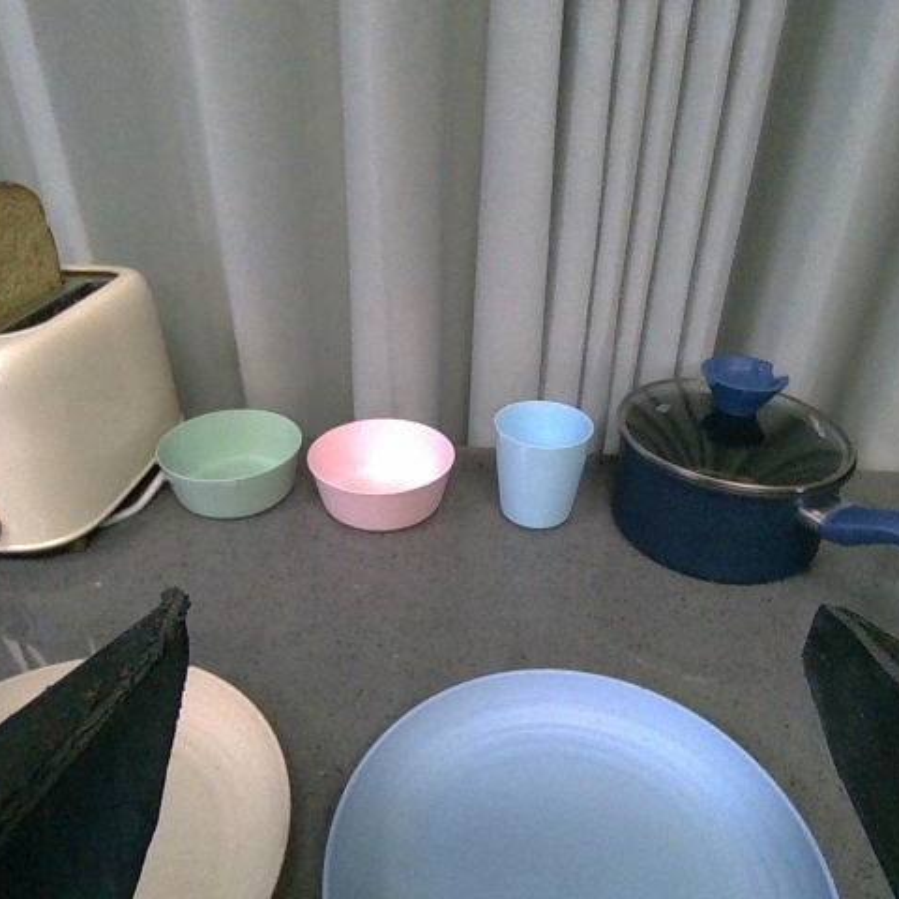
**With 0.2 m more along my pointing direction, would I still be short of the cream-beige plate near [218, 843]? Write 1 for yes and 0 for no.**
0

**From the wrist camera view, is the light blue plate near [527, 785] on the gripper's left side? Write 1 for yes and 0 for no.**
0

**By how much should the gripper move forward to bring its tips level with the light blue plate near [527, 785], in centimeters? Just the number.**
17.3

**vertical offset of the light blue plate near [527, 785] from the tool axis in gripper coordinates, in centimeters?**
down: 27.0

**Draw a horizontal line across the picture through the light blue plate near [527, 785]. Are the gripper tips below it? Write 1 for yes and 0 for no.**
0

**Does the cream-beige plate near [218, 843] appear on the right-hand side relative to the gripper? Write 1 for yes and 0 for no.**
0

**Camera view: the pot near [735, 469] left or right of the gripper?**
right

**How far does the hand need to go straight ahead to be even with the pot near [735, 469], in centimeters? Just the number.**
35.6

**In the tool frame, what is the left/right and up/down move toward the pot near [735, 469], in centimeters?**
right: 19.7, down: 18.7

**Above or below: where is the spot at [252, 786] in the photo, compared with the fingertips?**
below

